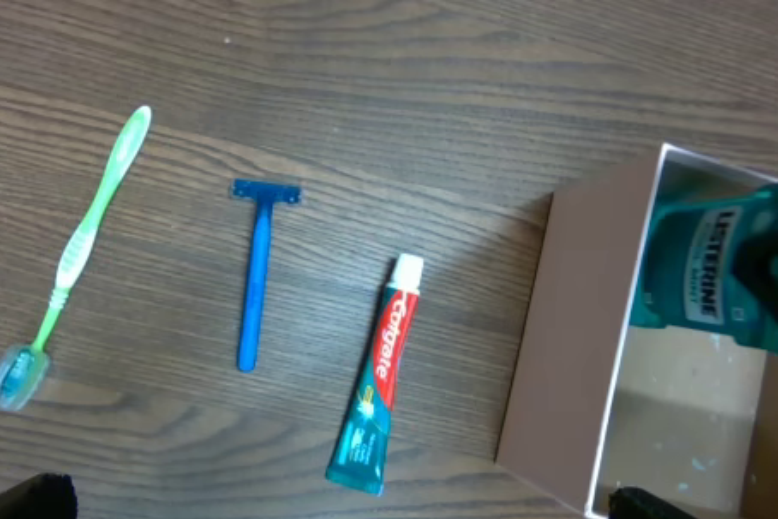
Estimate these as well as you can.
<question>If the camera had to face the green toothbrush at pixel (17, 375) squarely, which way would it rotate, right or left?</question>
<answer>left</answer>
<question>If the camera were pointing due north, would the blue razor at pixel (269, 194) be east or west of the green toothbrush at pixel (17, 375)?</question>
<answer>east</answer>
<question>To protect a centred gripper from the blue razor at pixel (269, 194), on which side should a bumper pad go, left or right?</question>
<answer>left</answer>
